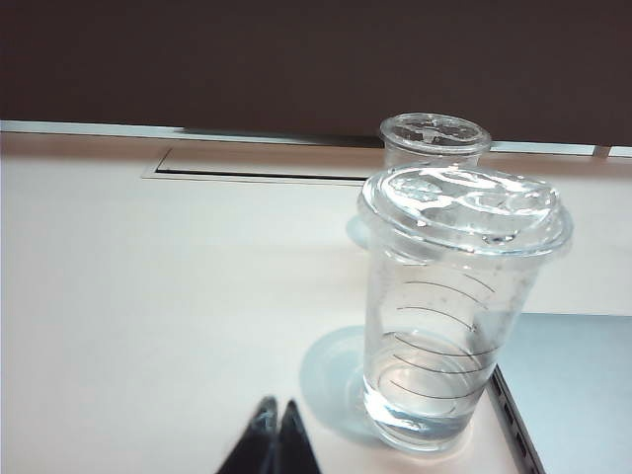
[INFO] depth of the spot at (197, 362): 308 mm
[INFO] estimated depth of the spot at (571, 388): 282 mm
[INFO] estimated 3D distance, the spot at (3, 208) to the spot at (471, 160): 472 mm
[INFO] depth offset the spot at (313, 175) relative to the spot at (471, 160): 250 mm
[INFO] range to the spot at (3, 208): 475 mm
[INFO] front-most of the spot at (30, 64), the spot at (288, 323): the spot at (288, 323)
